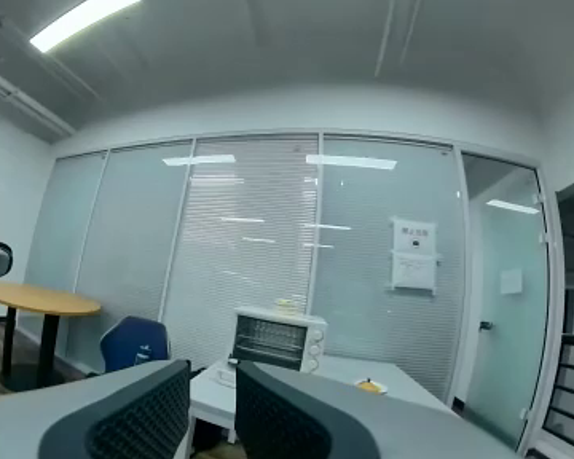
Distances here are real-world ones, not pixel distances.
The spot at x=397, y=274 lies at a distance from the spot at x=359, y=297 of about 28.9 cm.
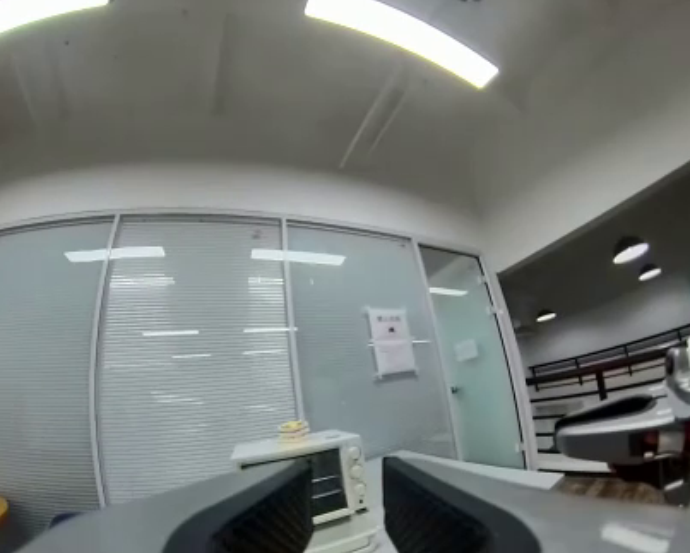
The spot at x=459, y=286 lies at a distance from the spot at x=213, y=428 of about 219.3 cm.
